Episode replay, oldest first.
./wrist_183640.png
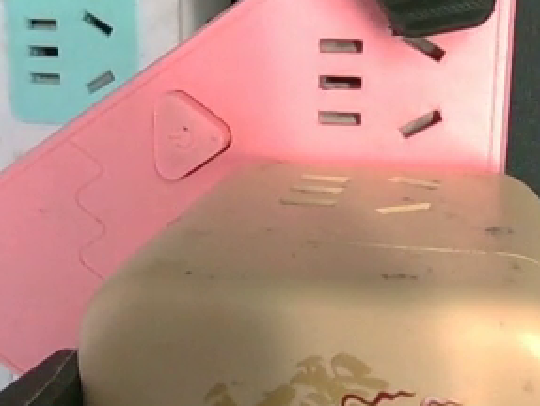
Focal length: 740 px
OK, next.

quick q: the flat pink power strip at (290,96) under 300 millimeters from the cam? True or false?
True.
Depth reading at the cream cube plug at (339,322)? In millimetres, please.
76
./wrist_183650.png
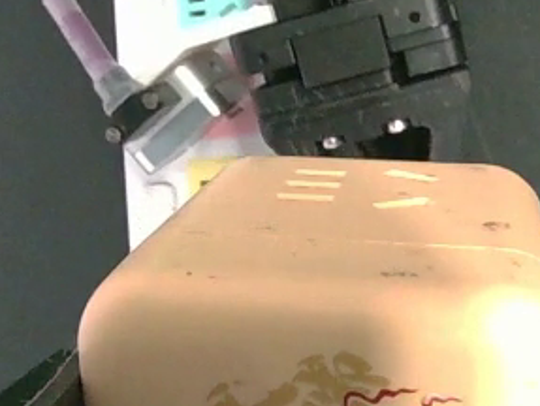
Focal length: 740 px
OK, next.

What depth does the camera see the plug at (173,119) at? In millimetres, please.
261
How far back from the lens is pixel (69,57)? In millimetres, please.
371
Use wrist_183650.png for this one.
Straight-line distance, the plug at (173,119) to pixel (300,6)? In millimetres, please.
65
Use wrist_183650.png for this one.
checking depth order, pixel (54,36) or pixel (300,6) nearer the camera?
pixel (300,6)
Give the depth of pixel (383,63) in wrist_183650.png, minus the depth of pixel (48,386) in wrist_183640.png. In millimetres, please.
118
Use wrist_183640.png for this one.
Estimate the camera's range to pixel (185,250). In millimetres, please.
88
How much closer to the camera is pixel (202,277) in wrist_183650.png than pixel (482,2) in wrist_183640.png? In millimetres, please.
24
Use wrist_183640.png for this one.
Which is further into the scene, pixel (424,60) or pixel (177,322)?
pixel (424,60)
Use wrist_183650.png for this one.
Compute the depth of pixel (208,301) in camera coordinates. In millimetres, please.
81
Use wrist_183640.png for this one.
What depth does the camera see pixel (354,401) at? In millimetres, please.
77
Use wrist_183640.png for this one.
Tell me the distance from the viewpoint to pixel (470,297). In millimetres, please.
75
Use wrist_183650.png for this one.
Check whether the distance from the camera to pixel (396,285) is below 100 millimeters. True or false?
True.
